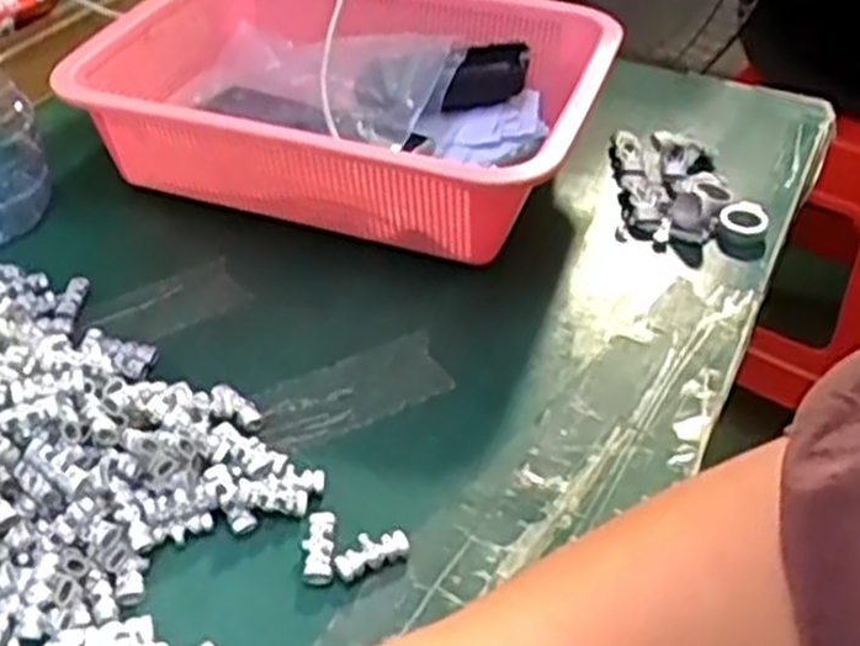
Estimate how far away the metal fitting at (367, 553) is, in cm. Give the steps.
Edges: (333, 568), (407, 536)
Physical size ≈ 3.2 cm
Size in pixels = sqrt((407 - 333)^2 + (568 - 536)^2) = 81 px
Focal length ≈ 980 px
Distance = focal length * physical size / size in pixels = 980 * 3.2 / 81 = 38.7 cm
